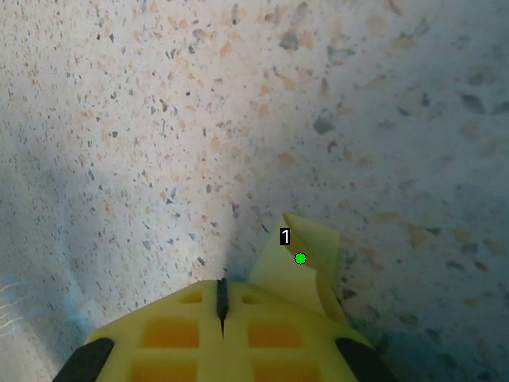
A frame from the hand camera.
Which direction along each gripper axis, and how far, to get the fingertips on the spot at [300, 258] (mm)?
right by 16; up by 22; back by 10
